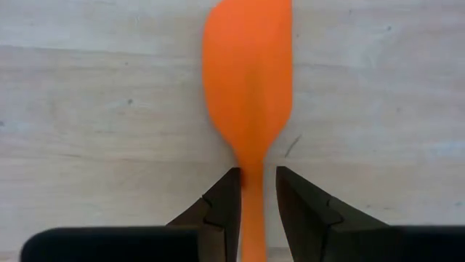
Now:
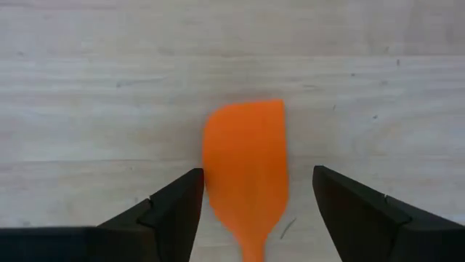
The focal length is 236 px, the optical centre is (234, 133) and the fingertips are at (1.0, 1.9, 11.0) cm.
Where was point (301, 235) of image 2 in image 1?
[308, 154]
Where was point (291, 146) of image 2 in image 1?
[297, 53]
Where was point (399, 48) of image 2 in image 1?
out of view
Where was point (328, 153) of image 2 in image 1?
[336, 63]
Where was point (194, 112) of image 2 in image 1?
[197, 4]
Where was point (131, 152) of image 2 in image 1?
[127, 45]
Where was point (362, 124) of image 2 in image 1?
[375, 34]
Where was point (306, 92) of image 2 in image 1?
out of view
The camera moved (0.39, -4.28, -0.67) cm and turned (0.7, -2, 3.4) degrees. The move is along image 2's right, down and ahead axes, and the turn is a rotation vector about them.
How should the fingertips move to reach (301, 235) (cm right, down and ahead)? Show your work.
Match in image 1: (308, 154)
Lens distortion: small
Without the rotation = (308, 154) rotated by (-0.7, 2, -3.4) degrees = (318, 152)
Disparity in y = 152 - 235 = -83 px
Pixels from centre = 152 - 133 = 19 px
Depth = (focal length * move down - pixels from centre * move ahead) / disparity = (236 * (-4.28) - 19 * (-0.67)) / (-83) = (-1010.08 - (-12.73)) / (-83) = -997.35 / (-83) = 12.0 cm
Right of the camera = (x - centre x) * depth / focal length = (301 - 234) * 12.0 / 236 = 3.4 cm
Down from the camera = (y - centre y) * depth / focal length = (235 - 133) * 12.0 / 236 = 5.2 cm
Offset = (right, down, depth) - fingertips = (3.4, 5.2, 12.0) - (1.0, 1.9, 11.0) = (2.4, 3.3, 1.0) cm
Between the fingers? no
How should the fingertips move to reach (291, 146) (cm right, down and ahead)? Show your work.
Match in image 1: (297, 53)
Lens distortion: small
Without the rotation = (297, 53) rotated by (-0.7, 2, -3.4) degrees = (301, 52)
Disparity in y = 52 - 146 = -94 px
Pixels from centre = 52 - 133 = -81 px
Depth = (focal length * move down - pixels from centre * move ahead) / disparity = (236 * (-4.28) - (-81) * (-0.67)) / (-94) = (-1010.08 - 54.27) / (-94) = -1064.35 / (-94) = 11.3 cm
Right of the camera = (x - centre x) * depth / focal length = (291 - 234) * 11.3 / 236 = 2.7 cm
Down from the camera = (y - centre y) * depth / focal length = (146 - 133) * 11.3 / 236 = 0.6 cm
Offset = (right, down, depth) - fingertips = (2.7, 0.6, 11.3) - (1.0, 1.9, 11.0) = (1.7, -1.3, 0.3) cm
Between the fingers? maybe
